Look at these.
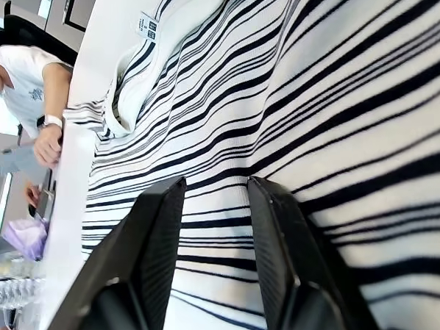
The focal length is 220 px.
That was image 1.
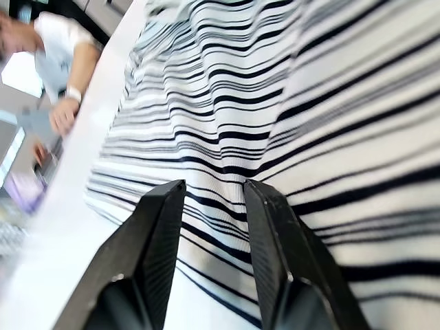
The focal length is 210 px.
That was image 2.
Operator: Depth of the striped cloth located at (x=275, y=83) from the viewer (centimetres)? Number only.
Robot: 11.1
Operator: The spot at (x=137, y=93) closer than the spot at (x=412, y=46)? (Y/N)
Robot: N
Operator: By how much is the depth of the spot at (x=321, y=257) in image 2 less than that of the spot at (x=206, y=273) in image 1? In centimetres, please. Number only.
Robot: 5.7
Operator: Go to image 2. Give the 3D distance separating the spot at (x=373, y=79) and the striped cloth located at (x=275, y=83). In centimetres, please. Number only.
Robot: 4.5
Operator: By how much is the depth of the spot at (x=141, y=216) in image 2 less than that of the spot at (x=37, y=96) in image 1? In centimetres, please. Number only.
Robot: 85.8
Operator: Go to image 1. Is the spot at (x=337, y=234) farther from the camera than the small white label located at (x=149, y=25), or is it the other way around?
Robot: small white label located at (x=149, y=25)
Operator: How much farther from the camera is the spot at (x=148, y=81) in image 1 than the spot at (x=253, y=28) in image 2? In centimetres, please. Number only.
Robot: 9.5
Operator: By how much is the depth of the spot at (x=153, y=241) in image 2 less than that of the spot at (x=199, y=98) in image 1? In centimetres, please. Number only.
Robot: 9.4
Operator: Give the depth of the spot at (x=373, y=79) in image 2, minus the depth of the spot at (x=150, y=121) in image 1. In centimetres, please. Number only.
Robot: -13.8
